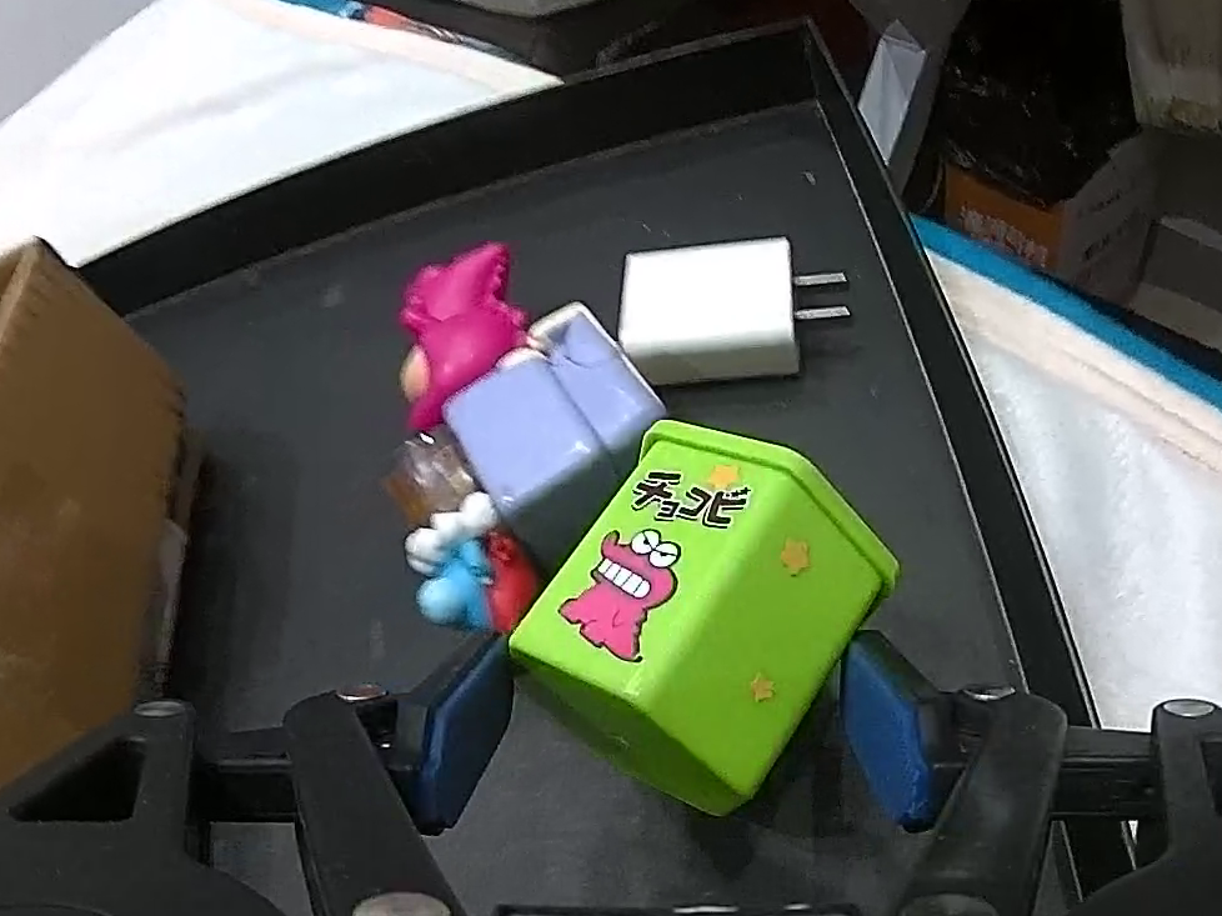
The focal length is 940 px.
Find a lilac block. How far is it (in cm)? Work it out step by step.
Pixel: (552, 414)
Endpoints: (489, 494), (633, 366)
Size in the image = sqrt((633 - 489)**2 + (494 - 366)**2) = 193 px
Physical size ~ 4.1 cm
Distance = focal length * physical size / size in the image = 940 * 4.1 / 193 = 20.0 cm
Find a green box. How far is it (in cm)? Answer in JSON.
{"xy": [702, 607], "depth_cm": 11.3}
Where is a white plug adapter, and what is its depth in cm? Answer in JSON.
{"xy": [715, 314], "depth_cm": 23.1}
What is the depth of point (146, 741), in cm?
7.8
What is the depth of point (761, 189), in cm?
28.0
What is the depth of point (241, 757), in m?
0.084
